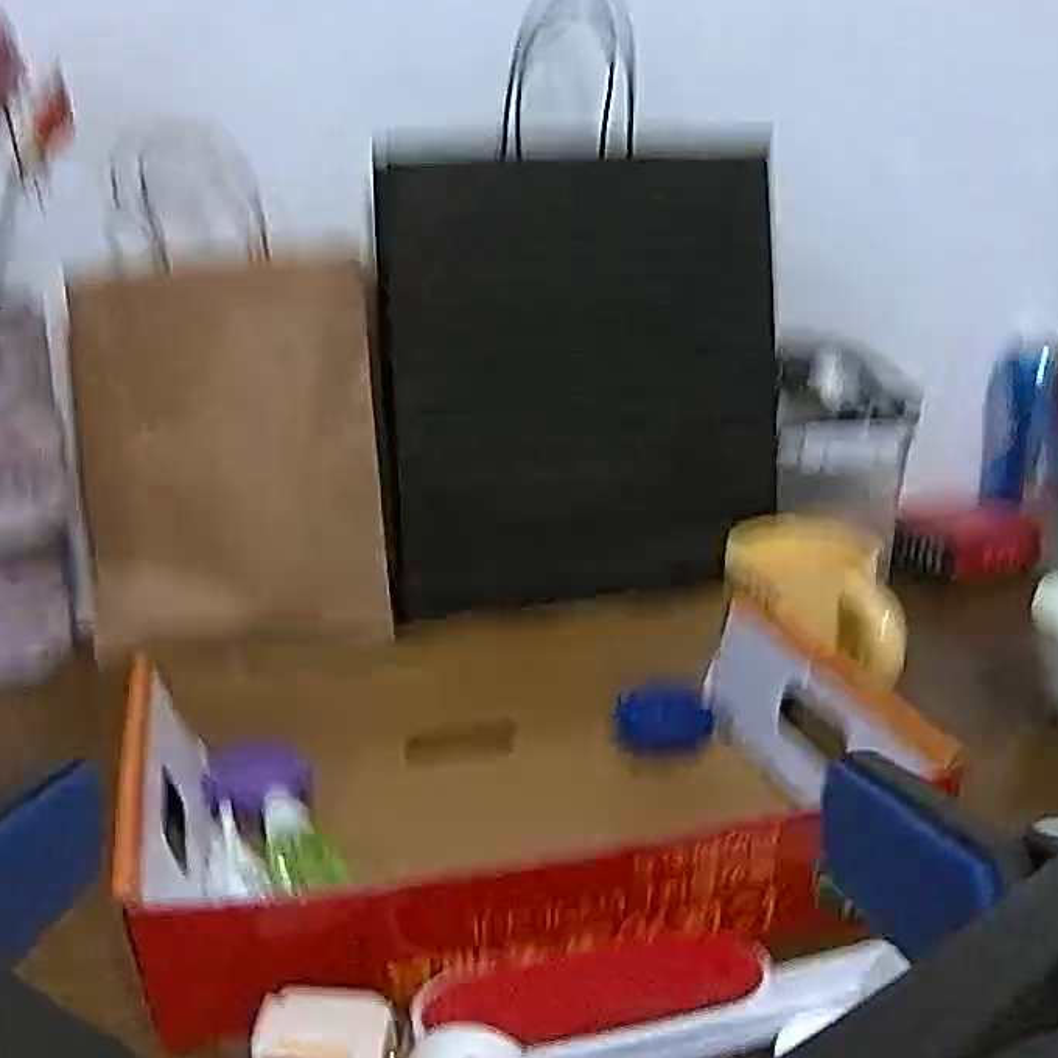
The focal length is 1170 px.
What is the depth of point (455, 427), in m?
0.73
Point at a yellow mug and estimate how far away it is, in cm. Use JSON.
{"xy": [831, 601], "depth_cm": 63.7}
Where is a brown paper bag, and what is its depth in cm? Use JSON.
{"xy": [232, 453], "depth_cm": 75.0}
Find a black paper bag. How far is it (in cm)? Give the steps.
Position in the image: (574, 375)
Opposite edges: (370, 306), (774, 290)
Apparent size = sqrt((774 - 370)**2 + (306 - 290)**2) = 404 px
Physical size ~ 25.9 cm
Distance from the camera = focal length * physical size / apparent size = 1170 * 25.9 / 404 = 75.0 cm
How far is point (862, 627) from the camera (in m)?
0.62
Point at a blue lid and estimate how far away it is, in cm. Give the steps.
Position in the image: (663, 721)
Opposite edges: (612, 720), (716, 720)
Apparent size = 716 - 612 = 104 px
Physical size ~ 5.6 cm
Distance from the camera = focal length * physical size / apparent size = 1170 * 5.6 / 104 = 63.0 cm
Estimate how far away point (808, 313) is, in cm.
85.6
